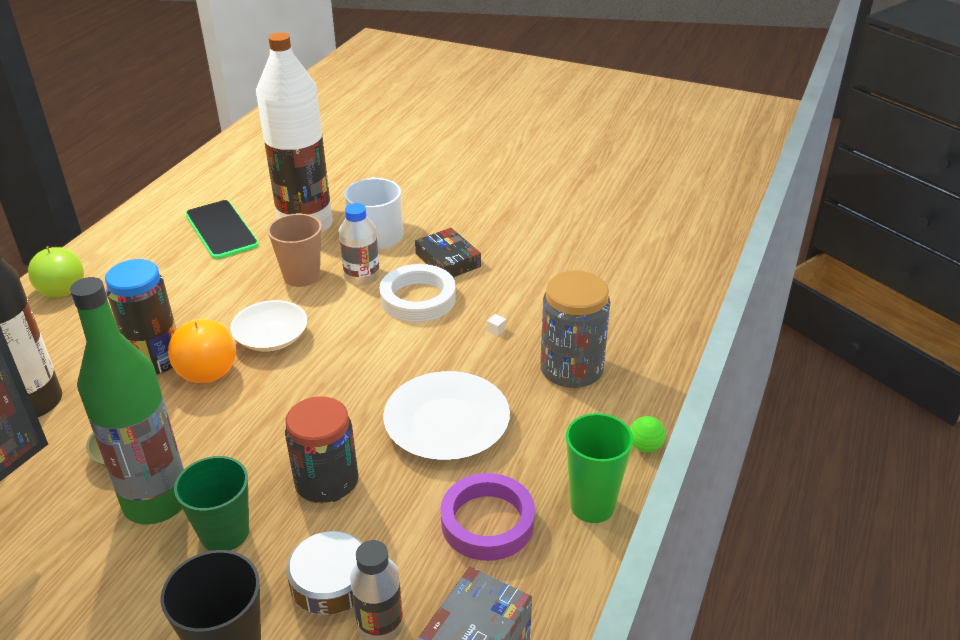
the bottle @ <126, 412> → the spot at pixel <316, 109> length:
24.3 inches
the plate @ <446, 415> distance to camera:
46.7 inches
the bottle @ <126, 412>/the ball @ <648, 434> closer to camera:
the bottle
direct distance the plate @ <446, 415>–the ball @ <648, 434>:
9.8 inches
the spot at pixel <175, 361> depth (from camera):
47.3 inches
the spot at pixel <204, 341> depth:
47.1 inches
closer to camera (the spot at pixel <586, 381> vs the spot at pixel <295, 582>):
the spot at pixel <295, 582>
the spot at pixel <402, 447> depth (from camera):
44.2 inches
